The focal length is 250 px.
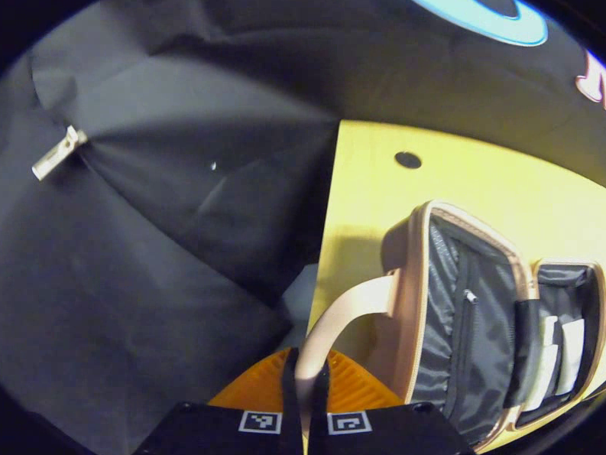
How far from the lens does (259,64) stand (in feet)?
1.048

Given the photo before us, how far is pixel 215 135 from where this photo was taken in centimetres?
37.6

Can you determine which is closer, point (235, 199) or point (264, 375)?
point (264, 375)

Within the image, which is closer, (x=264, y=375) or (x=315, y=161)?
(x=264, y=375)

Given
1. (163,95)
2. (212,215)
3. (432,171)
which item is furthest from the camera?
(212,215)

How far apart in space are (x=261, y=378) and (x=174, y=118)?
1.238 feet

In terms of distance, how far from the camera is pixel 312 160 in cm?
55.7

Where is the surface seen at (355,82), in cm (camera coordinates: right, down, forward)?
(9.2, -30.5, 37.4)

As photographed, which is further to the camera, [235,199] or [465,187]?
[235,199]

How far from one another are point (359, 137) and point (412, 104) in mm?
141

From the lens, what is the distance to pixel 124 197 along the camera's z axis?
0.286m

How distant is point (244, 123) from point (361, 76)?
23.1 cm

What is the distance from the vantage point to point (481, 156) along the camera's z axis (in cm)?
37.5

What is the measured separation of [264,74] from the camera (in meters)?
0.342

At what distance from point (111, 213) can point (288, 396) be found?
0.337 m

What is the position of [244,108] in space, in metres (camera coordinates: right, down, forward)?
(-0.102, -0.234, 0.374)

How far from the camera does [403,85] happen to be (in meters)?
0.352

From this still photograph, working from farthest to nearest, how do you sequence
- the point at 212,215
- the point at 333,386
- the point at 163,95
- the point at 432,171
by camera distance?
the point at 212,215, the point at 432,171, the point at 163,95, the point at 333,386

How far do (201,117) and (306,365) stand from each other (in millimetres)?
393

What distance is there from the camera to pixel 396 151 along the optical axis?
402 millimetres

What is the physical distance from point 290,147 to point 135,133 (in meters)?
0.317

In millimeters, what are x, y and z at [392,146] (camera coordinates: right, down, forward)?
(161, -170, 411)

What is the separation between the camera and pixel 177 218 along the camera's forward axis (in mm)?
383
